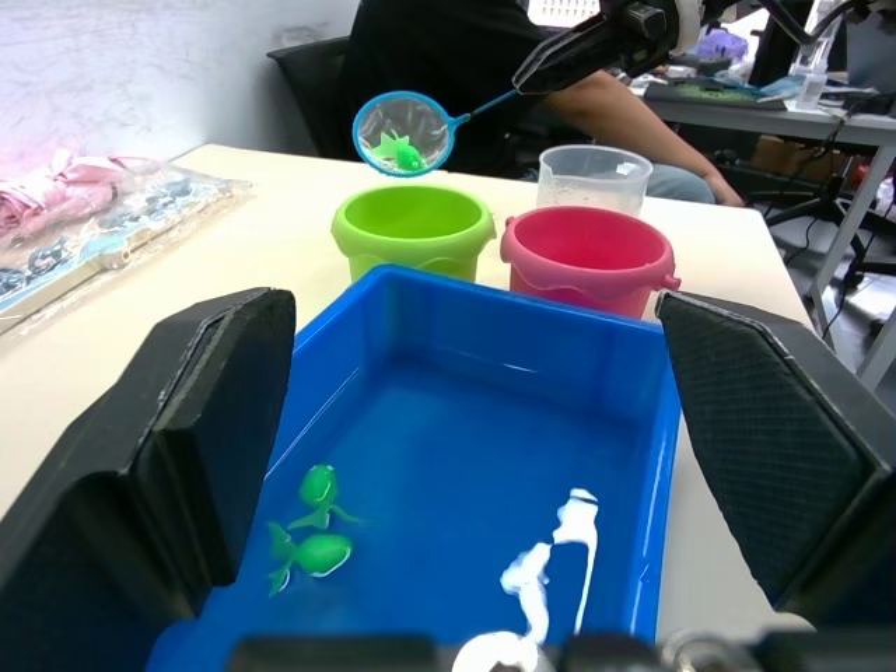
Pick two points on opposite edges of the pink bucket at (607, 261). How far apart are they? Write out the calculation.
Actual size ≈ 10.9 cm
Edges: (503, 238), (674, 276)
Apparent size = √((674 - 503)² + (276 - 238)²) = 175 px
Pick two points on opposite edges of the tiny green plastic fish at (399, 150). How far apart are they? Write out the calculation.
Actual size ≈ 4.0 cm
Edges: (381, 141), (426, 164)
Apparent size = √((426 - 381)² + (164 - 141)²) = 51 px
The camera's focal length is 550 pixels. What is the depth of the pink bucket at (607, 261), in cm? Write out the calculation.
Depth = focal length · actual size / apparent size = 550 · 10.9 / 175 = 34.3 cm
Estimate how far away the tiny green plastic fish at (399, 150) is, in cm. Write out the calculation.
Depth = focal length · actual size / apparent size = 550 · 4.0 / 51 = 43.1 cm
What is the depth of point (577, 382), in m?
0.324
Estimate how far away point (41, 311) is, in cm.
46.4
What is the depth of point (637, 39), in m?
0.339
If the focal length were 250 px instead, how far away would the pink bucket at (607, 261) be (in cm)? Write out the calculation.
Depth = focal length · actual size / apparent size = 250 · 10.9 / 175 = 15.6 cm
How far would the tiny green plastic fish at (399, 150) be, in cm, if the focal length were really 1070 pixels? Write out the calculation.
Depth = focal length · actual size / apparent size = 1070 · 4.0 / 51 = 83.9 cm
